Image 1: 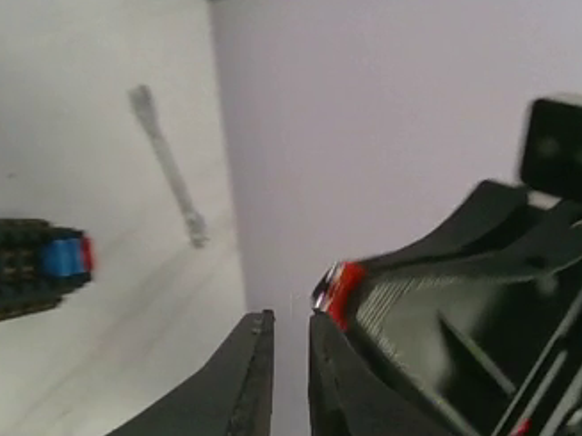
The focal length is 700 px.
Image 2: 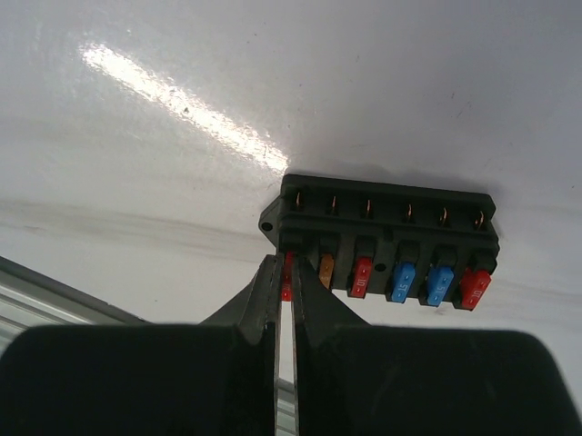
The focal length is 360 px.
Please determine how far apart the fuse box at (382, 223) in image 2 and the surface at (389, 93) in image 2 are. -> 5.2 cm
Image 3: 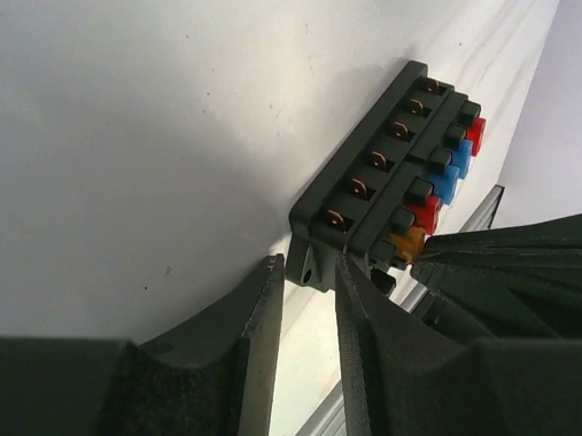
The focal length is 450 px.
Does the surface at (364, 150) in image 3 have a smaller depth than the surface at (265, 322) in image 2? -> no
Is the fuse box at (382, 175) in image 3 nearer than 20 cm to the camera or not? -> yes
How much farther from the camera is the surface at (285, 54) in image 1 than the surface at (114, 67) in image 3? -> 83.1 cm
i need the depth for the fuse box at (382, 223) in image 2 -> 14.9 cm
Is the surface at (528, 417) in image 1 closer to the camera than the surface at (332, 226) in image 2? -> no
